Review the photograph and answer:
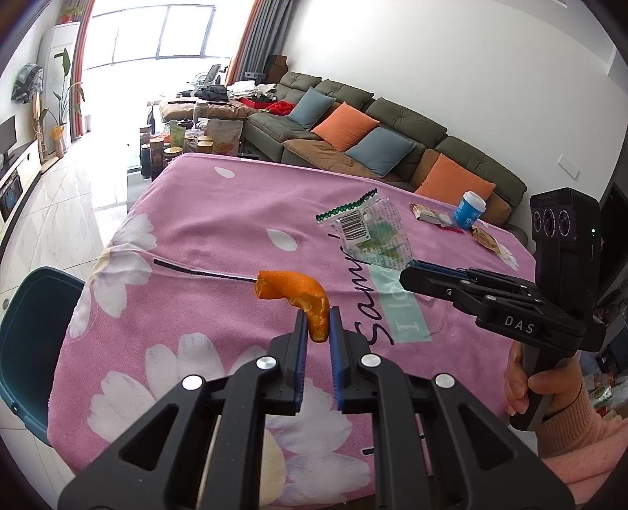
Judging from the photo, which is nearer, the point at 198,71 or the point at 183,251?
the point at 183,251

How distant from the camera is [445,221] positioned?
0.441 metres

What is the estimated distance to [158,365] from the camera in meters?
0.122

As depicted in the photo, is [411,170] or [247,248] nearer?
[247,248]

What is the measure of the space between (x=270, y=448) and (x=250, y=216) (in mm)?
227

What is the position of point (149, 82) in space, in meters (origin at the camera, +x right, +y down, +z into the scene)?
(-2.968, -3.011, 2.645)

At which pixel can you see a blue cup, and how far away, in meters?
(470,210), 0.438 meters

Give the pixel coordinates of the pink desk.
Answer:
(204, 220)

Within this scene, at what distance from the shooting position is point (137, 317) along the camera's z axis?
0.452 feet

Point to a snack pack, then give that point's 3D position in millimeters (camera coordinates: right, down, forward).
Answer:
[428,212], at (211, -78, 423)

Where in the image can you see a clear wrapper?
(371, 235)

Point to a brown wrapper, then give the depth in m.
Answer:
[489, 242], 0.440 m

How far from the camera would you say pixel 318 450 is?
116mm

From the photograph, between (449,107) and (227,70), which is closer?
(449,107)

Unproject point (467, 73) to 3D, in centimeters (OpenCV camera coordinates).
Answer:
(113.7, -136.3, 117.3)

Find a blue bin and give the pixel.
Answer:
(35,337)

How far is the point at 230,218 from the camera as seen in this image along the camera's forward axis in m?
0.251

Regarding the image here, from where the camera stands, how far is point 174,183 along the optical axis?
0.266m

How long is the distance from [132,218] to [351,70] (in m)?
2.606

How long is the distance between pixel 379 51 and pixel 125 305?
2595 mm

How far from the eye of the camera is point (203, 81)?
2308mm

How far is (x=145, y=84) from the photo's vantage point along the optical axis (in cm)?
261.2

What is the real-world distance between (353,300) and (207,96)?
286.4cm
